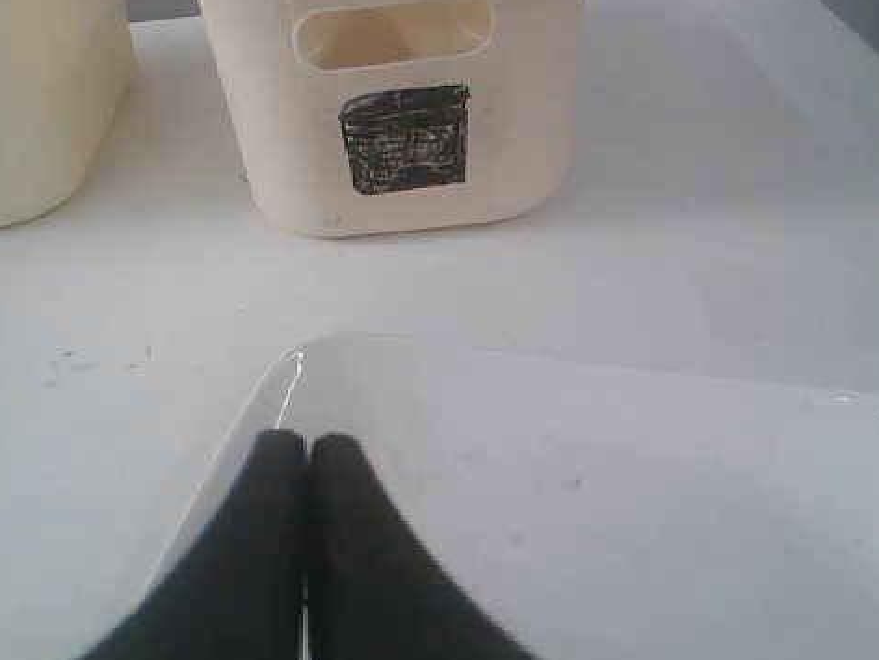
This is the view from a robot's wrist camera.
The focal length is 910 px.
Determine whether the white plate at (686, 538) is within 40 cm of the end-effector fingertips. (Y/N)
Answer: Y
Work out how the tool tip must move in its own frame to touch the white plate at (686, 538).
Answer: right 12.7 cm, down 12.2 cm and forward 14.8 cm
